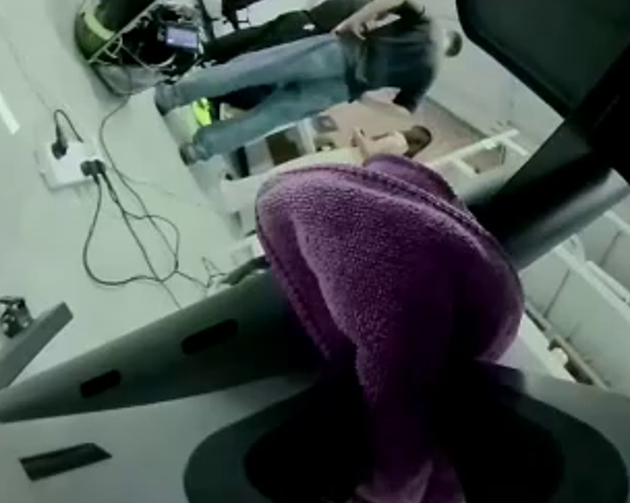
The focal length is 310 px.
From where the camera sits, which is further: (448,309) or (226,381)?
(226,381)

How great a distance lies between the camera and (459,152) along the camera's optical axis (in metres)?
1.695

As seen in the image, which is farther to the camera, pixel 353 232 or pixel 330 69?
pixel 330 69

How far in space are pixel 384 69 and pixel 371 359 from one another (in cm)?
166.4

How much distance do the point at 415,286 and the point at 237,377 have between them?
66 mm

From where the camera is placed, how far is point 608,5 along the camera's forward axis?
7.0 cm

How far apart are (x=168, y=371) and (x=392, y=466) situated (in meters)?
0.080

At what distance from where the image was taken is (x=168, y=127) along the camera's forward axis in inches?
58.64

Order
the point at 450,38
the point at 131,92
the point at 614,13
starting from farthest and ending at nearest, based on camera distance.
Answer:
the point at 450,38
the point at 131,92
the point at 614,13

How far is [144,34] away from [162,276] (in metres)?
0.724

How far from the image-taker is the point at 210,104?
218.4cm

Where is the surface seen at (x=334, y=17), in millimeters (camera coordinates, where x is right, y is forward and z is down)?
(44, 1786, -1550)

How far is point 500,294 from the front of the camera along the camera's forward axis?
0.083 meters

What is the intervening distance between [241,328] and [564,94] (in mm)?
190

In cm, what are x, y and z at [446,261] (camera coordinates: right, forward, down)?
(3.6, 8.3, 0.4)

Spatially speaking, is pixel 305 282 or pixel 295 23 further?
pixel 295 23

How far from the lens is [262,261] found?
1.064 metres

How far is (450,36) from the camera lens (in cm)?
143.8

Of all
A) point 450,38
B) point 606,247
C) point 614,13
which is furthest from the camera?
point 450,38

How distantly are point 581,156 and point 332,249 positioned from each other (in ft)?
0.413

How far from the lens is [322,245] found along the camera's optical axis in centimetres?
9.9

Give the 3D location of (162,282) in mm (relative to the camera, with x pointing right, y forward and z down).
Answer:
(-449, 948, 96)

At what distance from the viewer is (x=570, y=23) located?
93 millimetres
